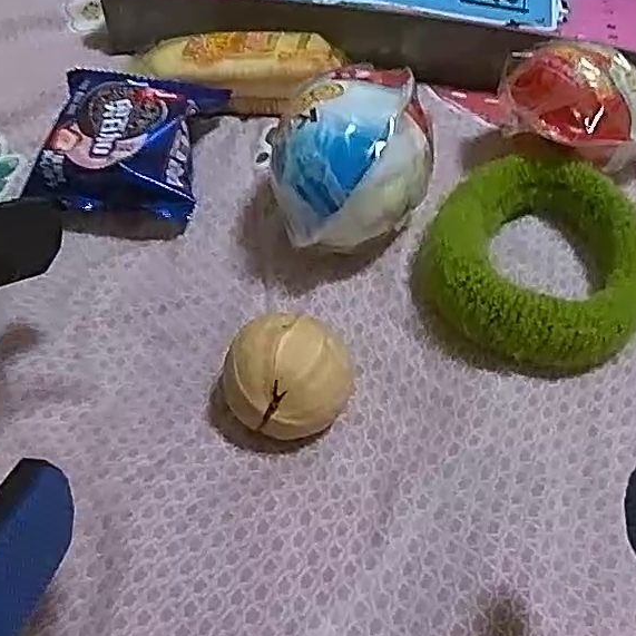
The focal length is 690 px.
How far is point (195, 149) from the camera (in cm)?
26.6
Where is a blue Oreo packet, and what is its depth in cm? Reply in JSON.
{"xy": [127, 147], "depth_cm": 22.9}
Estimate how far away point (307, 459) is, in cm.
16.9
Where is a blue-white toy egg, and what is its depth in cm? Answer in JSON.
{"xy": [352, 164], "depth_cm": 18.9}
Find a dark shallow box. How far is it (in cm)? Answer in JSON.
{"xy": [405, 52], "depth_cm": 30.0}
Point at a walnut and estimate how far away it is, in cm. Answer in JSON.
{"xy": [285, 375], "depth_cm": 16.2}
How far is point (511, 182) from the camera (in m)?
0.219
